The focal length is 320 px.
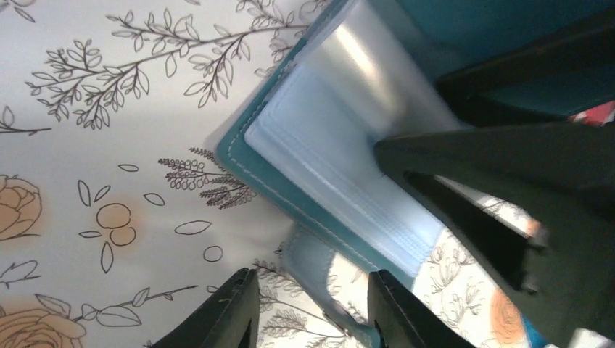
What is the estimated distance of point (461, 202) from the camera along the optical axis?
0.358 feet

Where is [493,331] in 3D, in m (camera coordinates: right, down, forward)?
(0.103, 0.088, 0.173)

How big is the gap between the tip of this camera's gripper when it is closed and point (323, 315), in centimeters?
3.7

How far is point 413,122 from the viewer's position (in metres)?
0.119

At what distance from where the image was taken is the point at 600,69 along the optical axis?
0.099 metres

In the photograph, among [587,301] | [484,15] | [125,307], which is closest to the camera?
[587,301]

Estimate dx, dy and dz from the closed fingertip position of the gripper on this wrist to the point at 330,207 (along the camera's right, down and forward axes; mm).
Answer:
(6, -21, 23)

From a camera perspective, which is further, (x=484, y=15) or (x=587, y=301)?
(x=484, y=15)

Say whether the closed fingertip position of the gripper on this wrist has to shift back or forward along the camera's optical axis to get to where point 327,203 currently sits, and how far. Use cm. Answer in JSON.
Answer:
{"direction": "forward", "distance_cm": 2.2}

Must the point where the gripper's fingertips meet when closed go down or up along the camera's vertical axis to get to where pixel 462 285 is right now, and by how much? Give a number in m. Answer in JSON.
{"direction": "down", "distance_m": 0.024}

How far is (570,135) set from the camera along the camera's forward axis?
63 mm

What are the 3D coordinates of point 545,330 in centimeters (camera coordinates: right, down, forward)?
(6.6, 4.4, 8.7)

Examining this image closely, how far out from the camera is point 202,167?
0.105 metres

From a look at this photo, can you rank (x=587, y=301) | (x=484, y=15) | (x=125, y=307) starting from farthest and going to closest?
(x=484, y=15), (x=125, y=307), (x=587, y=301)

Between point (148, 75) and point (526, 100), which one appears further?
point (526, 100)

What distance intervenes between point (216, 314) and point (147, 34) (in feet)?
0.283

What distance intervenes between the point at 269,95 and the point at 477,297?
0.500 feet

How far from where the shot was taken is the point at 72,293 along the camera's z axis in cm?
8.8

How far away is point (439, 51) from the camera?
0.130 m

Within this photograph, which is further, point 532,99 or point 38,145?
point 532,99

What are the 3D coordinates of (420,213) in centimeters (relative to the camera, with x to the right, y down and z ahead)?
(4.8, 1.8, 13.6)

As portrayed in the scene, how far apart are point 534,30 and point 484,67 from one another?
2.0cm

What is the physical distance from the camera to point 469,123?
13.5 centimetres

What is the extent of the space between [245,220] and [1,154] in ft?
0.226

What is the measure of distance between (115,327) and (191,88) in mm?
77

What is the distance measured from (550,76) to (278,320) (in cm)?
12.7

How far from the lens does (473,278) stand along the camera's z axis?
0.545 feet
